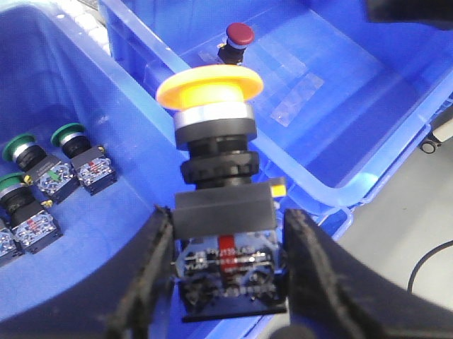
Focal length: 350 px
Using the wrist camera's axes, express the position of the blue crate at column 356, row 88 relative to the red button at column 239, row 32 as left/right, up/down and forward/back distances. Right by 19 centimetres / down by 7 centimetres / forward by 7 centimetres.
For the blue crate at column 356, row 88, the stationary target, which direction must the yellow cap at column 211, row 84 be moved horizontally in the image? Right.
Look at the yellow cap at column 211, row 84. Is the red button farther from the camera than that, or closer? Farther.
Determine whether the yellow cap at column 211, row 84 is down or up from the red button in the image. Down.
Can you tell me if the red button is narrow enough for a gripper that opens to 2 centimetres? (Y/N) N.
